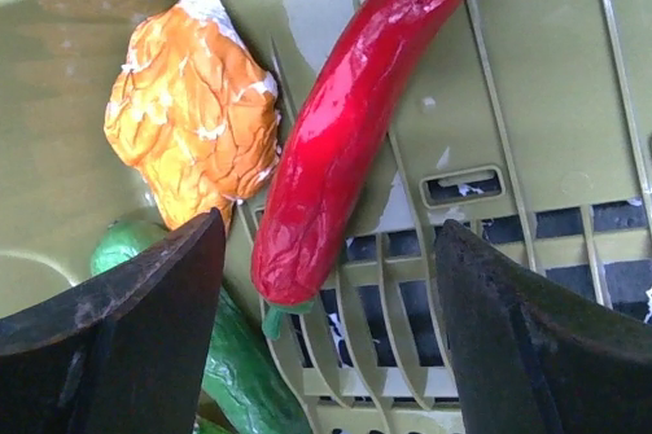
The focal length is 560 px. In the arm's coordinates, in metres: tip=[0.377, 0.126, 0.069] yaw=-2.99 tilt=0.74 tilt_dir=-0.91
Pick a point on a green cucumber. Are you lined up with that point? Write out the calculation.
Green cucumber: at (246, 390)
Going straight down, the gripper lands at: (340, 224)
Error right in the image ≈ -0.037 m
Error up in the image ≈ -0.069 m
Image right, in the arm's axes = (cos(yaw), sin(yaw)) = (cos(-2.99), sin(-2.99)) = (-0.989, -0.151)
Image up, in the arm's axes = (-sin(yaw), cos(yaw)) = (0.151, -0.989)
Move = error right × image right + error up × image up = -0.037 × (-0.989, -0.151) + (-0.069) × (0.151, -0.989) = (0.026, 0.074) m
Target = tip + move = (0.377, 0.126) + (0.026, 0.074) = (0.403, 0.200) m
Distance to move = √(0.026² + 0.074²) = 0.078 m
Lined up (within 0.02 m)? 0.078 ≥ 0.02, so no
